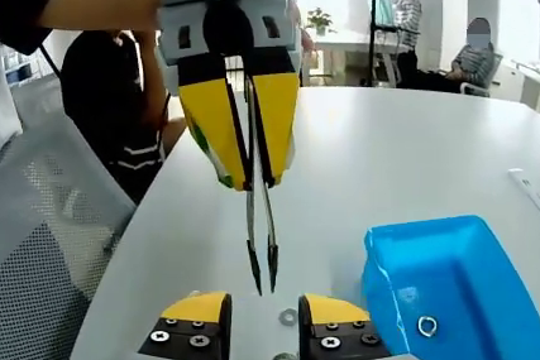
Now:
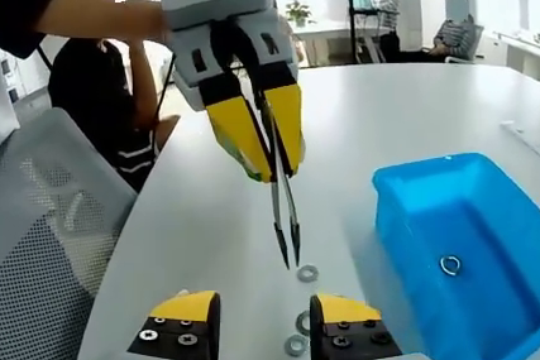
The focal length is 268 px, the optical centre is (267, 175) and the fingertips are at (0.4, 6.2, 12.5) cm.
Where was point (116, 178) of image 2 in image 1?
[117, 190]
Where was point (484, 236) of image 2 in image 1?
[467, 299]
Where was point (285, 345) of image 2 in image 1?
out of view
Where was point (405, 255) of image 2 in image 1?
[385, 313]
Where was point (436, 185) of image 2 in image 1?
[428, 244]
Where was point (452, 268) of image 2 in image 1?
[428, 329]
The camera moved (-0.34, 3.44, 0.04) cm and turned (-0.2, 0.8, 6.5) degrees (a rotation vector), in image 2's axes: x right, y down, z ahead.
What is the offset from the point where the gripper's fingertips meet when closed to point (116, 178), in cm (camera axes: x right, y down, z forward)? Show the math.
In image 1: (117, 190)
Lens distortion: too large to triangulate
Estimated depth ≈ 29.5 cm
Right of the camera ≈ -18.6 cm
Down from the camera ≈ 0.5 cm
From the fingertips = (right, down, depth) - fingertips = (-18.6, 0.5, 29.5) - (0.4, 6.2, 12.5) = (-19.0, -5.7, 17.0) cm
Between the fingers? no
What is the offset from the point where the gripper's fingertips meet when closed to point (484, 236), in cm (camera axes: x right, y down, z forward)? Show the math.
In image 1: (467, 299)
Lens distortion: too large to triangulate
Estimated depth ≈ 17.1 cm
Right of the camera ≈ 18.9 cm
Down from the camera ≈ 5.4 cm
From the fingertips = (right, down, depth) - fingertips = (18.9, 5.4, 17.1) - (0.4, 6.2, 12.5) = (18.5, -0.8, 4.6) cm
Between the fingers? no
